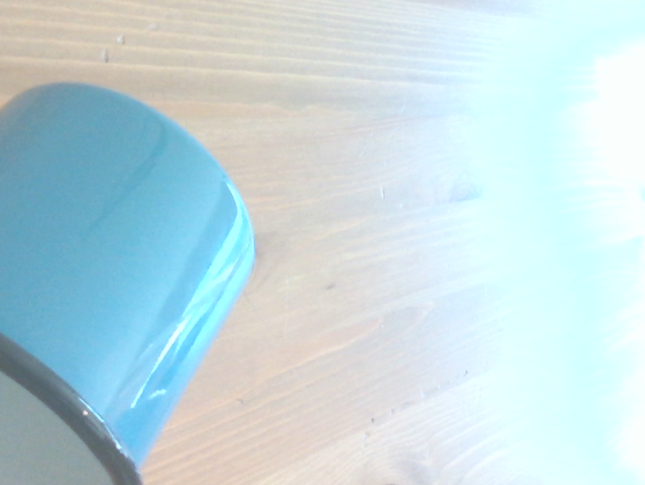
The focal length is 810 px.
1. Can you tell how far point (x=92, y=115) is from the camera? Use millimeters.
189 millimeters
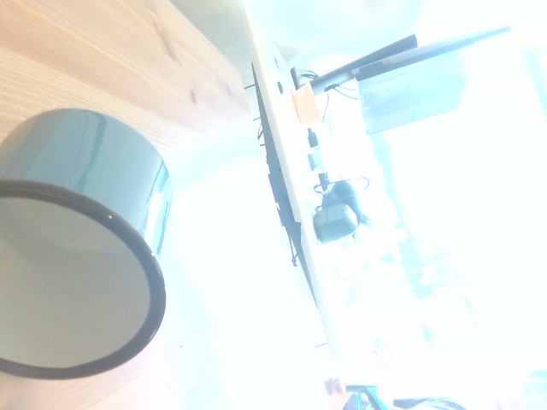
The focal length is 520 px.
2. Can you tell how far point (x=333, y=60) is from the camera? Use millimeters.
1795 millimeters
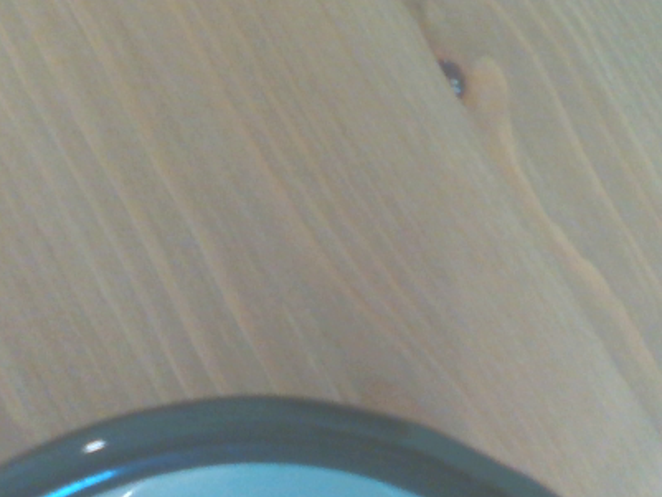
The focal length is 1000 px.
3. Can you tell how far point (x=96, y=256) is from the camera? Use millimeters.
171 millimeters
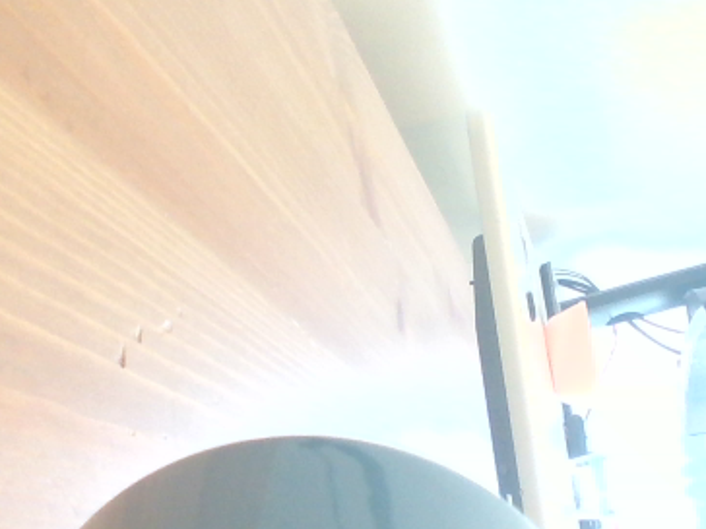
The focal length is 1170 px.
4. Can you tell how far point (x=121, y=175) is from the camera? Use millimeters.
237 millimeters
